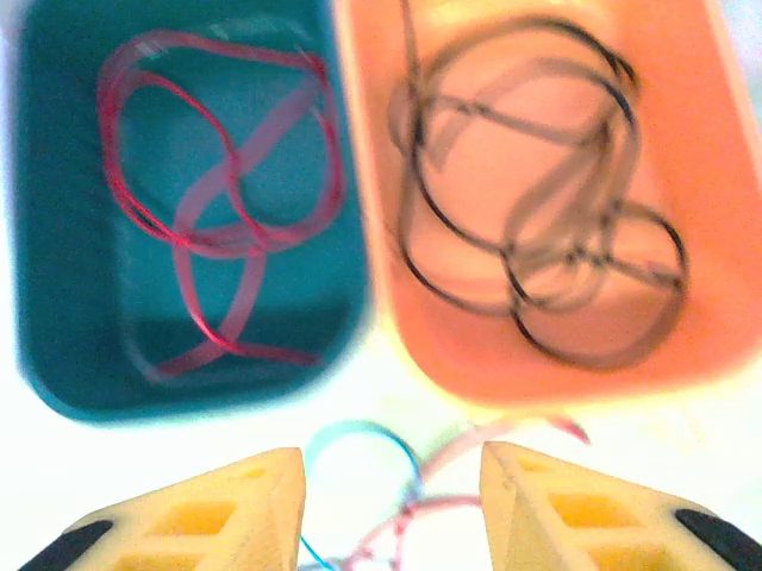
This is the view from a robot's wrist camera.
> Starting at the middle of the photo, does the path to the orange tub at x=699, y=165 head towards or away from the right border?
Towards.
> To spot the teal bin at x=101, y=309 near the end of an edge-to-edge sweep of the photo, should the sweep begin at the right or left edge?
Right.
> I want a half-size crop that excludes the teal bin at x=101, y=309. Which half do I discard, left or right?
Left.
